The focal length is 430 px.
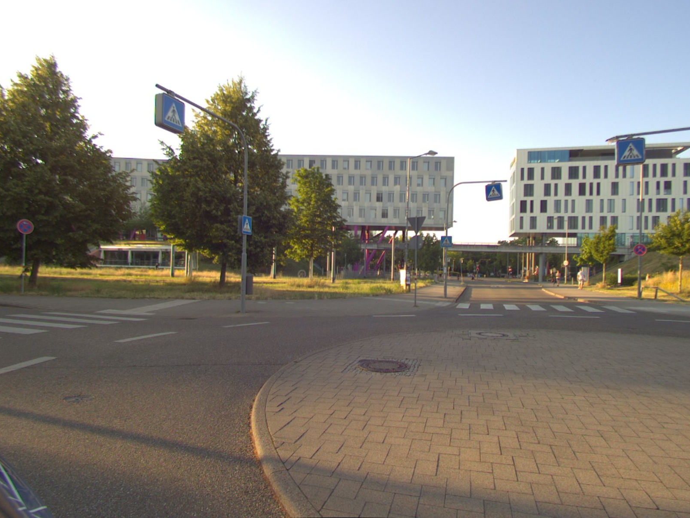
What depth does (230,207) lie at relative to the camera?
64.7 ft

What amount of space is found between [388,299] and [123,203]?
14456 millimetres

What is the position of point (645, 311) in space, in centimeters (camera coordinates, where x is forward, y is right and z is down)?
(1631, 1136, 190)

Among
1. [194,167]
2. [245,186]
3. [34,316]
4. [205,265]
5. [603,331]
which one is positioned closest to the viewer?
[603,331]

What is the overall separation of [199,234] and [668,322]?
1883 centimetres

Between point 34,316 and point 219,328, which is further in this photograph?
point 34,316

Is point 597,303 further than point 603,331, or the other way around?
point 597,303

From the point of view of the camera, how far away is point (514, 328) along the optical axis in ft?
36.1

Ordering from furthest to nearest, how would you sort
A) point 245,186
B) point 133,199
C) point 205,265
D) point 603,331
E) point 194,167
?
point 205,265
point 133,199
point 245,186
point 194,167
point 603,331

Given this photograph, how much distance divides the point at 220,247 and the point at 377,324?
1284 centimetres

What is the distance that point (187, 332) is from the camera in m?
10.1

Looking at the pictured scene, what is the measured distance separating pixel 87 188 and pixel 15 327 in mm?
12500

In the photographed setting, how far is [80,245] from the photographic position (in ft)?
69.7

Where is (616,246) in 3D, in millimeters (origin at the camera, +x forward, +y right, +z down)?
(37002, 23355, -1076)

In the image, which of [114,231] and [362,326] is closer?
[362,326]

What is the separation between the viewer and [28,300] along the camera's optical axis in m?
16.7

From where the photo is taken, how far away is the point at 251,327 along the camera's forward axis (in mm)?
11278

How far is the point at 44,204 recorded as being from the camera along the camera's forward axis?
62.3 ft

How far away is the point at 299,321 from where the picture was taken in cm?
1270

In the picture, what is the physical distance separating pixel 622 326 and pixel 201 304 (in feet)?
46.0

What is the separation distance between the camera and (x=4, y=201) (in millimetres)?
18273

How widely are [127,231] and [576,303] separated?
22425 millimetres

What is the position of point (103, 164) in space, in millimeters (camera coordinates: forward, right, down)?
(21875, -12278, -4682)
